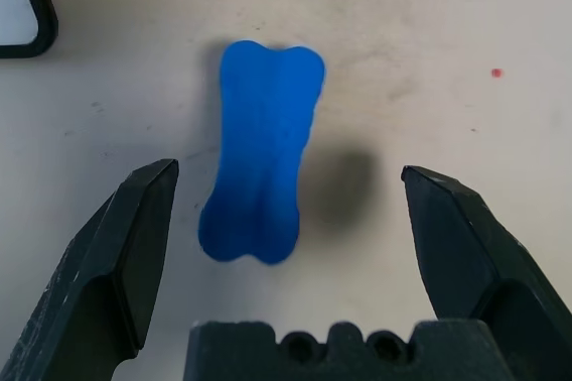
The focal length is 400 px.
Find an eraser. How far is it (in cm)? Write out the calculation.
Location: (261, 151)
Endpoints: (248, 254), (275, 49)
Apparent span = sqrt((275 - 248)^2 + (254 - 49)^2) = 207 px
Actual span: about 7.0 cm
Depth = focal length * actual span / apparent span = 400 * 7.0 / 207 = 13.5 cm
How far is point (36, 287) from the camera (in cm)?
14.6
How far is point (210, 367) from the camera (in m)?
0.06
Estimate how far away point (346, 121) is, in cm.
14.3
